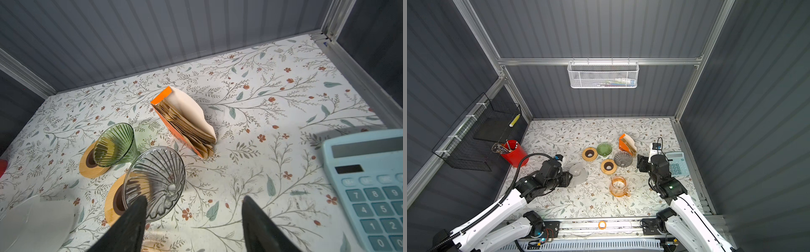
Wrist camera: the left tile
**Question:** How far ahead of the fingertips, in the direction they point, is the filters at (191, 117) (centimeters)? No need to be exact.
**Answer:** 22 cm

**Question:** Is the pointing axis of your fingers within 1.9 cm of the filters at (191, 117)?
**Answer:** nope

